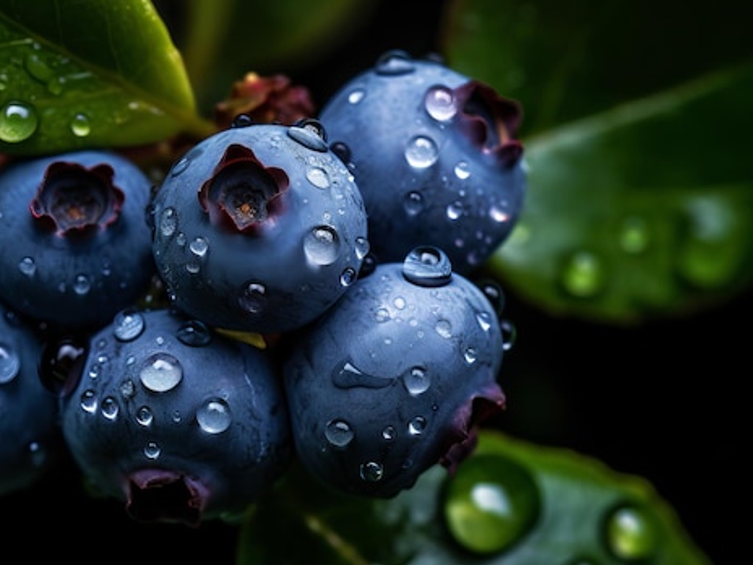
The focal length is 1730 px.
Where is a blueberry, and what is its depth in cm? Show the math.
Pixel: (395, 377)
Opposite edges: (320, 481), (466, 280)
Apparent size = sqrt((466 - 320)^2 + (481 - 280)^2) = 248 px
Real size ≈ 1.5 cm
Distance from the camera = focal length * real size / apparent size = 1730 * 1.5 / 248 = 10.5 cm
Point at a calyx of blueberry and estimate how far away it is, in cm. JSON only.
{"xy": [77, 198], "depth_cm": 10.7}
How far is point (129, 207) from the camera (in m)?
0.107
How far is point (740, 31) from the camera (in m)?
0.144
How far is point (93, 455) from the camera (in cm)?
10.5
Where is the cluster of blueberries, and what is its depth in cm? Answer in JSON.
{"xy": [210, 309], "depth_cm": 10.1}
